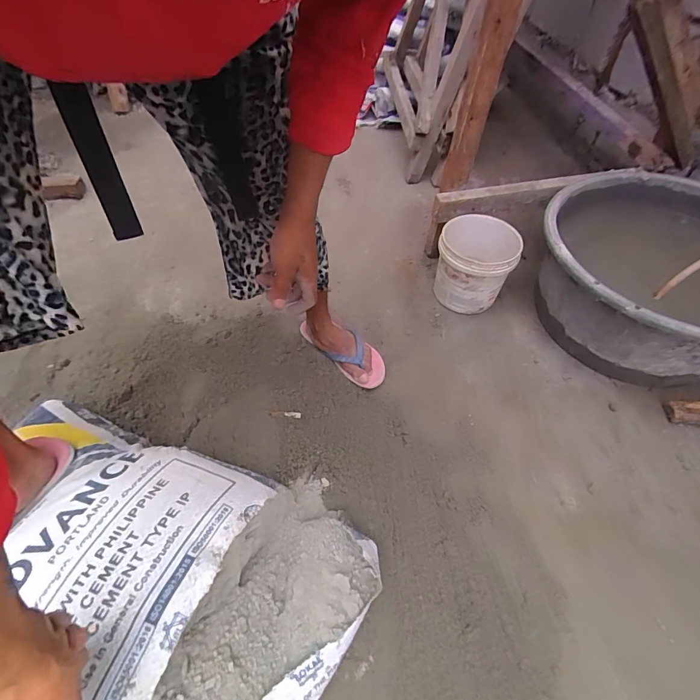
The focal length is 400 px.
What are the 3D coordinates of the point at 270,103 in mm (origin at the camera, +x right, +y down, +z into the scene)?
(-101, -315, 507)

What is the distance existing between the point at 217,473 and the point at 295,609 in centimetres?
19.2

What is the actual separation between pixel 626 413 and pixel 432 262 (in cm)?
64.8

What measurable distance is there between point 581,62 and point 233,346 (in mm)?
1933

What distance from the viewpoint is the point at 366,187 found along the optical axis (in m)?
1.51

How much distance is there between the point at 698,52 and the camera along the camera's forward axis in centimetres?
111.7

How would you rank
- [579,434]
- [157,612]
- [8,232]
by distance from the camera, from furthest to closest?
[579,434], [8,232], [157,612]

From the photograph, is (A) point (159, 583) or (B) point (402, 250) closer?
(A) point (159, 583)

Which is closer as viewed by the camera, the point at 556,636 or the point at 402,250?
the point at 556,636

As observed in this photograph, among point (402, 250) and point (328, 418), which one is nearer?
point (328, 418)

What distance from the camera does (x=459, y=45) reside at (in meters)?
1.24

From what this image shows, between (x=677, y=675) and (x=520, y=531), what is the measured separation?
0.987 feet

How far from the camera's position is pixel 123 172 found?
1.30 m

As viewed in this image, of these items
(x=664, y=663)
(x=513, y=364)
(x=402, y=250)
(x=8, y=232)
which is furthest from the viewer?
(x=402, y=250)

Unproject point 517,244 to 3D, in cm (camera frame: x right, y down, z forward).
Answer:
(44.2, -27.8, 104.5)

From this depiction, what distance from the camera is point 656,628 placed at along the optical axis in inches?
26.70

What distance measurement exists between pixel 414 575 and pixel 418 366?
51.7 cm

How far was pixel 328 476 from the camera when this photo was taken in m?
0.64

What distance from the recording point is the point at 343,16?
0.33 m

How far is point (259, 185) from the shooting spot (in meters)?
0.59

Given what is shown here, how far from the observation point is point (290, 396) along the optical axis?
766 millimetres

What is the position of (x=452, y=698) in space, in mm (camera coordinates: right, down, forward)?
(141, 479, 544)

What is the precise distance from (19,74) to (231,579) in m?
0.62
